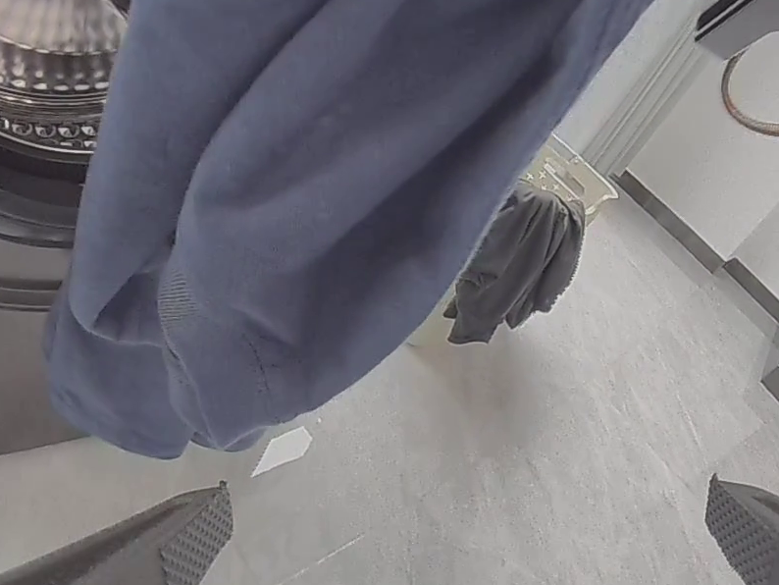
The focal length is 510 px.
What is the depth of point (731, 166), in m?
2.164
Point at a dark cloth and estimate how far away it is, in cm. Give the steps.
Position in the image: (521, 266)
Endpoints: (477, 341), (562, 199)
Span in pixels = √((562 − 477)² + (341 − 199)²) = 165 px
Physical span ≈ 24.9 cm
Distance from the camera = focal length × physical span / span in pixels = 510 × 24.9 / 165 = 77.0 cm
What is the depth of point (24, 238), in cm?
26.7
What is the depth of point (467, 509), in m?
0.653
